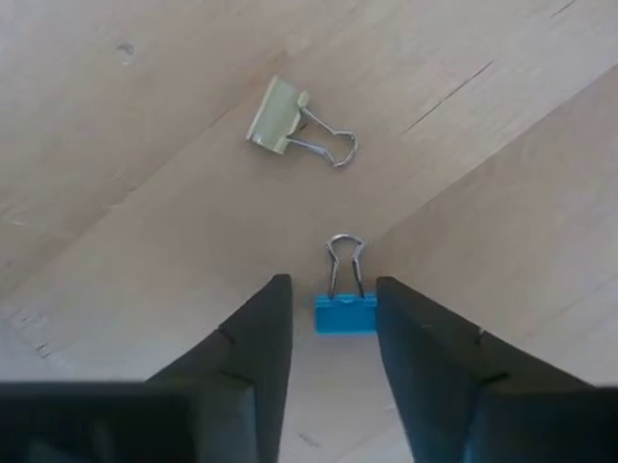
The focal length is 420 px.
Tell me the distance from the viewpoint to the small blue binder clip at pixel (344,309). 9.6 centimetres
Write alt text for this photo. Two binder clips lie on a pale wooden surface, one of them between dark gripper fingers.
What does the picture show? A dark two-fingered gripper is positioned around a blue binder clip on a worn wooden surface, with a pale yellowish clip lying nearby.
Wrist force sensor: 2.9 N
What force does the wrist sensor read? The wrist force sensor reads 2.9 N.
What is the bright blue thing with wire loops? A binder clip
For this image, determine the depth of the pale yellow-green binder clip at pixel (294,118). 8.3 centimetres
